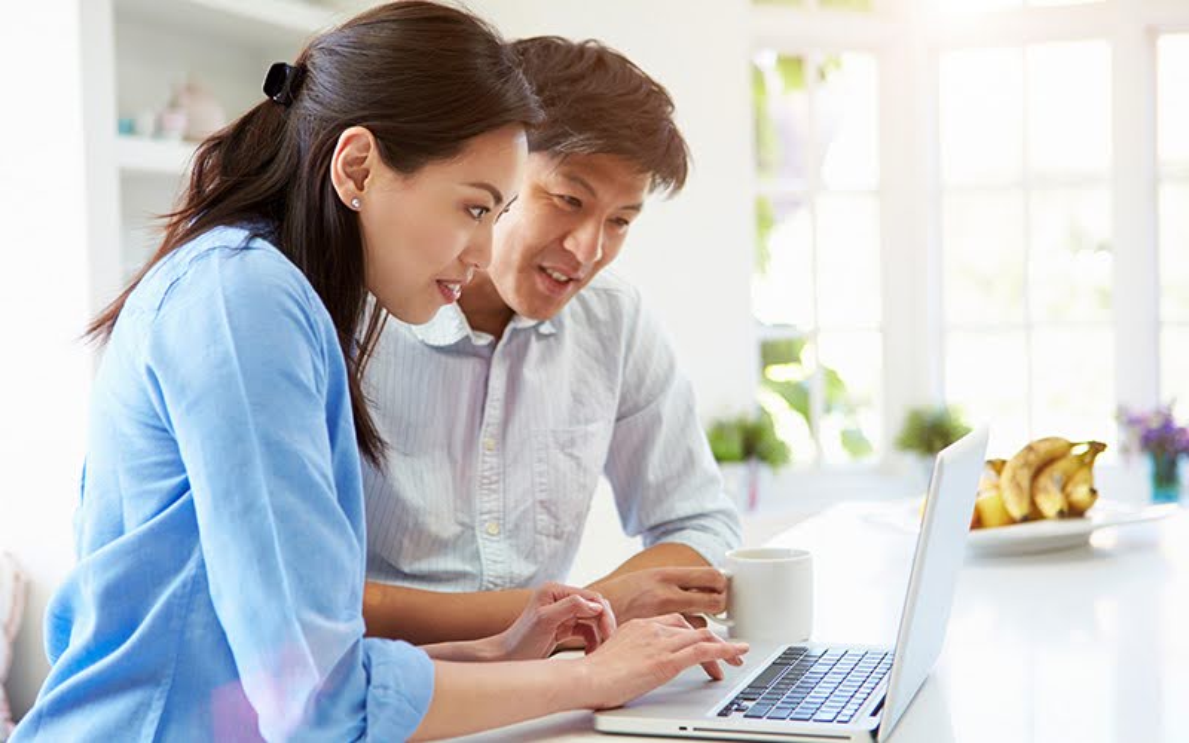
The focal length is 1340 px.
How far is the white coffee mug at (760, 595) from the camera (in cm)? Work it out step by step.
Opposite edges: (706, 616), (813, 616)
True span: about 12.4 cm
Span in pixels = 813 - 706 = 107 px
Depth = focal length * true span / span in pixels = 1340 * 12.4 / 107 = 155.3 cm
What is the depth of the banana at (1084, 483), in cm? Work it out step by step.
Opposite edges: (1090, 441), (1077, 516)
True span: about 12.3 cm
Span in pixels = sqrt((1090 - 1077)^2 + (516 - 441)^2) = 76 px
Depth = focal length * true span / span in pixels = 1340 * 12.3 / 76 = 216.9 cm
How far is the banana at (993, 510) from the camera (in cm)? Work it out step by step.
Opposite edges: (993, 488), (993, 528)
True span: about 6.4 cm
Span in pixels = 528 - 488 = 40 px
Depth = focal length * true span / span in pixels = 1340 * 6.4 / 40 = 214.4 cm
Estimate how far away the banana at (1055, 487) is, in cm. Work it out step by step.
Opposite edges: (1070, 446), (1049, 519)
True span: about 12.1 cm
Span in pixels = sqrt((1070 - 1049)^2 + (519 - 446)^2) = 76 px
Depth = focal length * true span / span in pixels = 1340 * 12.1 / 76 = 213.3 cm
